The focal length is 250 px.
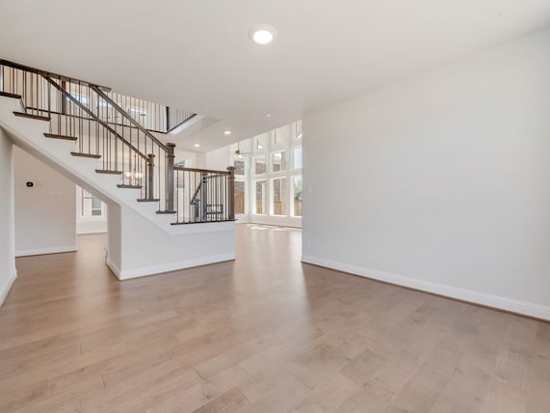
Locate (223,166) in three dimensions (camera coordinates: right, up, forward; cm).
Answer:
(-254, 196, 1229)

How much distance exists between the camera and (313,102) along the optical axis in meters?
4.20

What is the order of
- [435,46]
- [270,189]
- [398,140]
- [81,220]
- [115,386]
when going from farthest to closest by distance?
[270,189] → [81,220] → [398,140] → [435,46] → [115,386]

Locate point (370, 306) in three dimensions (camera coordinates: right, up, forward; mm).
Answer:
(1073, -1133, 2937)

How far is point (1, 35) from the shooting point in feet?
7.86

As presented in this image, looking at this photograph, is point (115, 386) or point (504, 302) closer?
point (115, 386)

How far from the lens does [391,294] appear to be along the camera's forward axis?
10.8 ft

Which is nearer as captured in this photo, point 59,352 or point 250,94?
point 59,352

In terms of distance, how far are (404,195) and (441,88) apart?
1369 millimetres

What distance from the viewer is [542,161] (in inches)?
105

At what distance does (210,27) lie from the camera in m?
2.39

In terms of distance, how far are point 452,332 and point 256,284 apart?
224 centimetres

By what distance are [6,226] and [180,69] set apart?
3.05 meters

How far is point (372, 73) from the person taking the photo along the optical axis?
3.31 meters

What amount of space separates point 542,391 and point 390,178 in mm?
2532

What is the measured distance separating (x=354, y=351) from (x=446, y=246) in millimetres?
1986

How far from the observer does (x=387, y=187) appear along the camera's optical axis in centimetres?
373

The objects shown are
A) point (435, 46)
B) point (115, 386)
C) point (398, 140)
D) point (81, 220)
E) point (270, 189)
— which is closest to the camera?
point (115, 386)

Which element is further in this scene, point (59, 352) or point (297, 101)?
point (297, 101)

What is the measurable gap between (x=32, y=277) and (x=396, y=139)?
5864 millimetres

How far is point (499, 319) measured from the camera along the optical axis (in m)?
2.67

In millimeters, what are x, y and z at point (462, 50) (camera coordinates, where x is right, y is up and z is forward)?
(2059, 1715, 2908)

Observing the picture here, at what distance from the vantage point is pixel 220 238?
485cm
